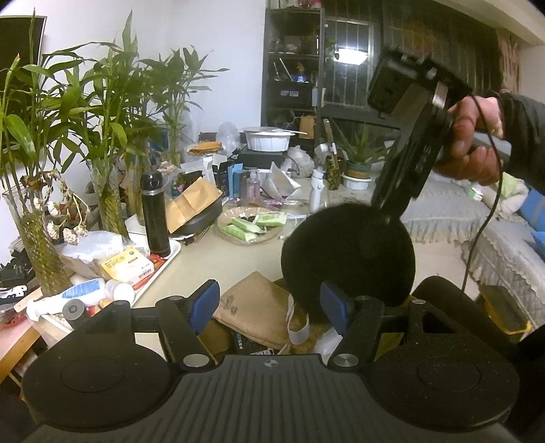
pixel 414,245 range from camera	151 cm
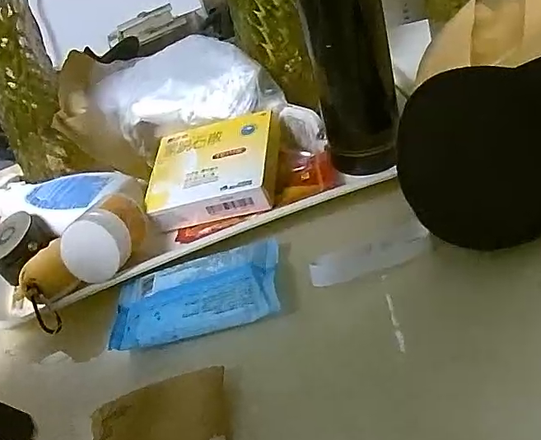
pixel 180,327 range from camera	42 cm
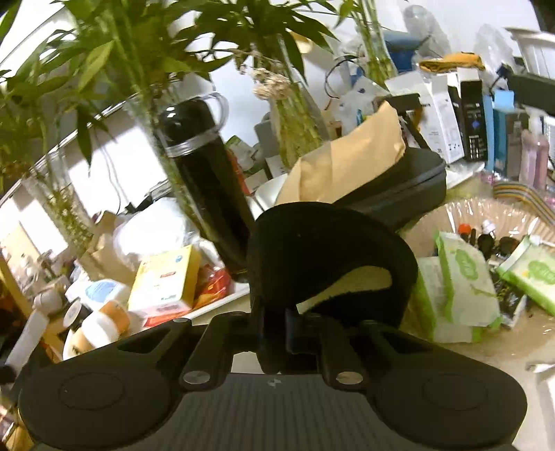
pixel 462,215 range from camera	27 cm
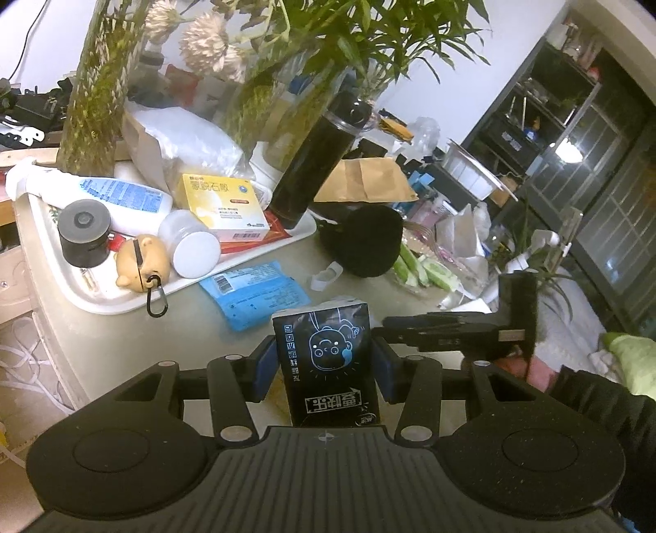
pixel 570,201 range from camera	168 cm
